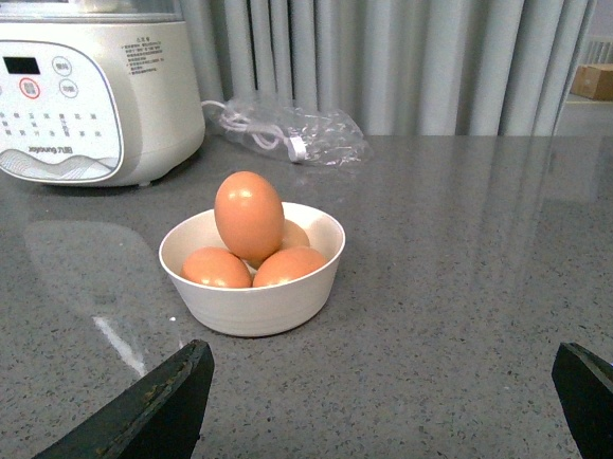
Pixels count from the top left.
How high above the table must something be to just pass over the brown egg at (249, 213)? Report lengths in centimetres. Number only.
8.5
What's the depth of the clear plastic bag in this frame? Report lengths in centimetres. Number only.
59.1
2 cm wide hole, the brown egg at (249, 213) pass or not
No.
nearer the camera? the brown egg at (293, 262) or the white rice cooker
brown egg
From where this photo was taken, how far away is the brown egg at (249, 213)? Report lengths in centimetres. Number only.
25.2
